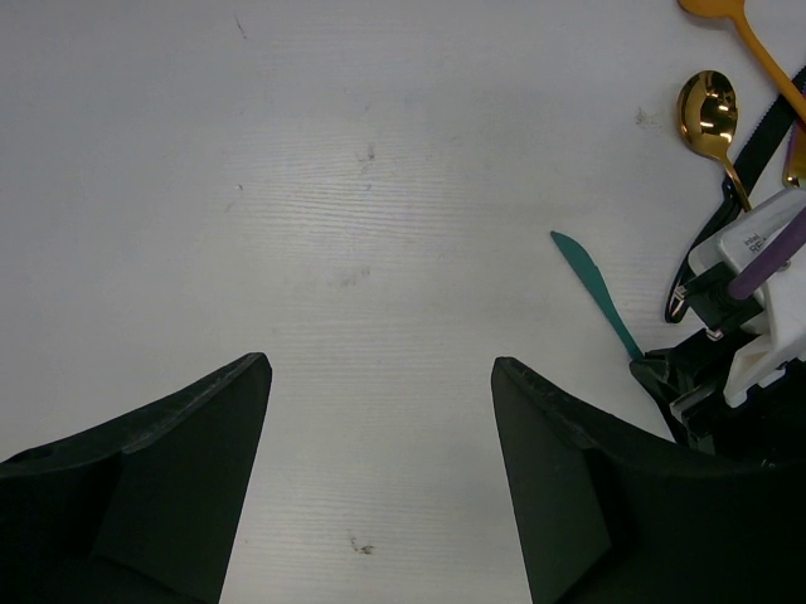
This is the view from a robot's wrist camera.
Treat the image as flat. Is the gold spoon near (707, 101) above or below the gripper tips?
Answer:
above
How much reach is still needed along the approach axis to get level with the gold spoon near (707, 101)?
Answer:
~22.6 cm
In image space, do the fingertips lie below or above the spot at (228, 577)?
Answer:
above
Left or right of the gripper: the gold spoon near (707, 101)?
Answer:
right
